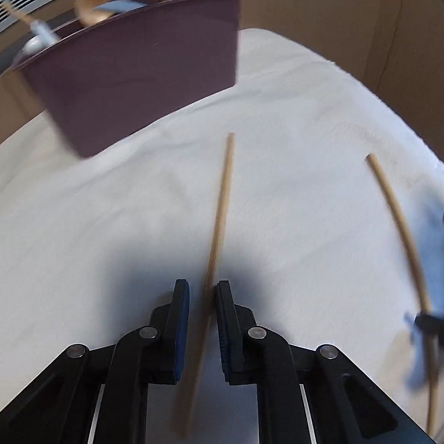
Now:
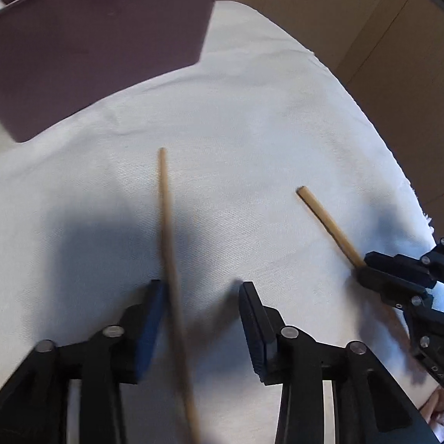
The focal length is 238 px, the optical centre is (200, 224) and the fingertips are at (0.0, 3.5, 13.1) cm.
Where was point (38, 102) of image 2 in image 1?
[101, 122]
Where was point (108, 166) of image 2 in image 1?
[168, 173]
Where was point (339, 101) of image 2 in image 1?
[365, 101]
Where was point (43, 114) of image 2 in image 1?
[105, 133]
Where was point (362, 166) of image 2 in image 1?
[394, 153]
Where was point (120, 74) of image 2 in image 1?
[169, 97]
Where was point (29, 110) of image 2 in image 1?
[93, 129]
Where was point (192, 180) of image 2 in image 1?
[241, 180]
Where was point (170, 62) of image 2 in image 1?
[211, 86]
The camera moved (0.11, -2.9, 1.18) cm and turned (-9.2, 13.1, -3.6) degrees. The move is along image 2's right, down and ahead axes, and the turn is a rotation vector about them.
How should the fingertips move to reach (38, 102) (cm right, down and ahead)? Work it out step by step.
In image 1: (101, 122)
Lens distortion: too large to triangulate
Depth ~ 11.6 cm
Right of the camera ~ -10.9 cm
Down from the camera ~ -8.2 cm
Offset = (right, down, depth) - fingertips = (-10.9, -8.2, 11.6) - (0.0, 3.5, 13.1) = (-10.9, -11.7, -1.5) cm
Would the fingertips close on that exact spot? no
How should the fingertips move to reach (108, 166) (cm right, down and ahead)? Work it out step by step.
In image 1: (168, 173)
Lens distortion: small
Corrected for the turn = (168, 173) rotated by (9.2, -13.1, 3.6) degrees = (111, 123)
Parallax in y = 123 - 166 = -43 px
Pixels from centre = 123 - 224 = -101 px
Depth = (focal length * move down - pixels from centre * move ahead) / parallax = (238 * (-2.9) - (-101) * 1.18) / (-43) = (-690.2 - (-119.18)) / (-43) = -571.02 / (-43) = 13.3 cm
Right of the camera ~ -5.6 cm
Down from the camera ~ -3.5 cm
Offset = (right, down, depth) - fingertips = (-5.6, -3.5, 13.3) - (0.0, 3.5, 13.1) = (-5.6, -7.0, 0.2) cm
Would the fingertips close on that exact spot? no
